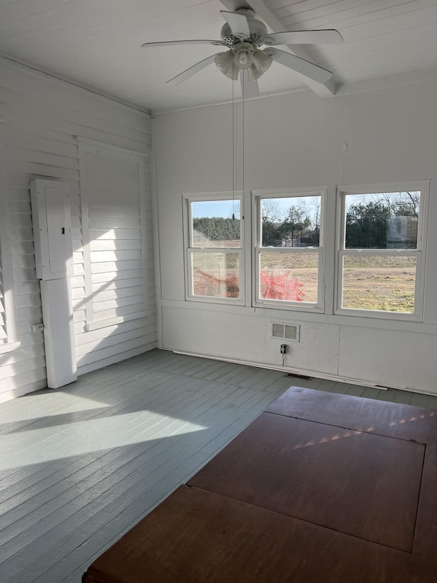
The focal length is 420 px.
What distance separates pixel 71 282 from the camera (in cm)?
434

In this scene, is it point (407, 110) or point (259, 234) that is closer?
point (407, 110)

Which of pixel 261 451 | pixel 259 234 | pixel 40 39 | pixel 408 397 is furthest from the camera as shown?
pixel 259 234

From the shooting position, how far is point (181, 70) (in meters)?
3.84

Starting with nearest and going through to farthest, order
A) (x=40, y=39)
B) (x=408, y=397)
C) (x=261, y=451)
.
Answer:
(x=261, y=451), (x=40, y=39), (x=408, y=397)

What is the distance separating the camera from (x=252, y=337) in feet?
16.0

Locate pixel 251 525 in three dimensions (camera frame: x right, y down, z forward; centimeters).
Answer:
(10, 71, 127)

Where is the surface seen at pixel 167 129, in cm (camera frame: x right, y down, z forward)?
(-62, -199, 514)

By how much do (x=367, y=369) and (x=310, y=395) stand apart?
2.20 m

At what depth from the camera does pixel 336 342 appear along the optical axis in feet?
14.4

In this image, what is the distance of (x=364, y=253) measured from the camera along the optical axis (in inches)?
163

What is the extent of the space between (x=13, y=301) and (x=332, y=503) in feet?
10.9

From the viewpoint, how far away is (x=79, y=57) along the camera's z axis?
3598mm

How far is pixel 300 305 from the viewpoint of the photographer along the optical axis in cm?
457

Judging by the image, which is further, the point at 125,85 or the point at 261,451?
the point at 125,85

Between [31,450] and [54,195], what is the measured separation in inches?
90.1

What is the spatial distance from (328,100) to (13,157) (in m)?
3.03

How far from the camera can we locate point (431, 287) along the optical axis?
12.6 ft

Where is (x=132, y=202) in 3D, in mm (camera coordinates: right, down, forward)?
(-1033, -1070, 5047)

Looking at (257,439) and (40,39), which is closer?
(257,439)

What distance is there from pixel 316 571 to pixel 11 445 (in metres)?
2.64

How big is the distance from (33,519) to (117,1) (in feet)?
10.2

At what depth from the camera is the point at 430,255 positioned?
12.5ft
